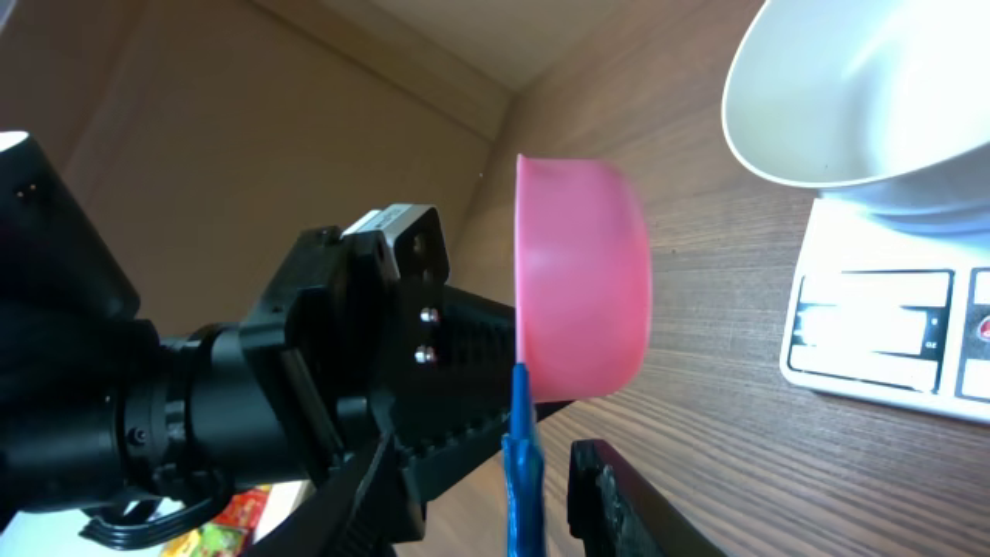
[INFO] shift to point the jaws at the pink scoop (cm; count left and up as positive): -2.3, 2.8
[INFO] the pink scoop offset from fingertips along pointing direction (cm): 4.4
